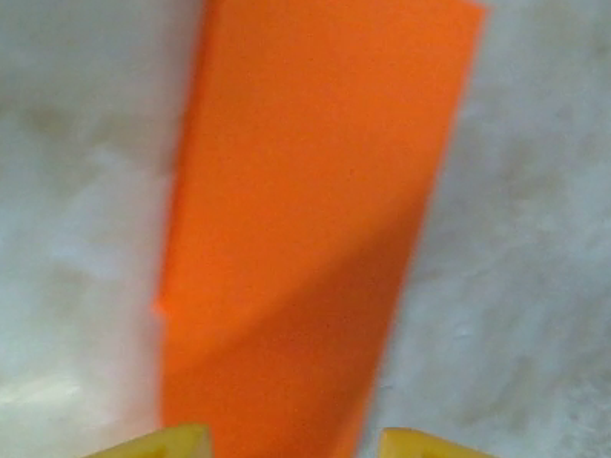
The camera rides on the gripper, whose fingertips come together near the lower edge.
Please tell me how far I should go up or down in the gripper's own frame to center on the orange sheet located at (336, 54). Up 0.043m.
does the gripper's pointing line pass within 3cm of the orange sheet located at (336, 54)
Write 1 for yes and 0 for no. 0
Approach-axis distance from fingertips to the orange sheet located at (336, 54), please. Approx. 0.105m.
